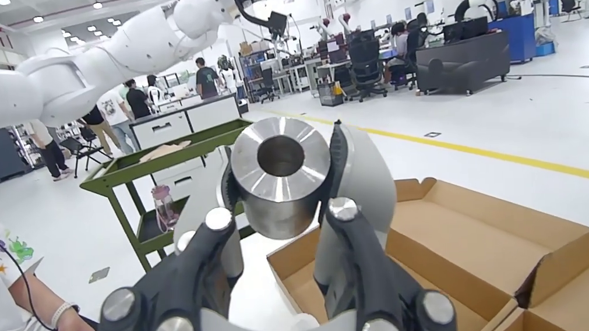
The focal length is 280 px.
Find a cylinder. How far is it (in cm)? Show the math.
Location: (278, 192)
Opposite edges: (231, 161), (321, 191)
Size in the image = √((321 − 231)² + (191 − 161)²) = 95 px
Real size ≈ 3.8 cm
Depth = focal length × real size ÷ size in the image = 280 × 3.8 ÷ 95 = 11.2 cm
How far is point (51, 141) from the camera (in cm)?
429.9
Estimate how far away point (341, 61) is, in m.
4.556
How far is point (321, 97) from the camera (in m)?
4.717
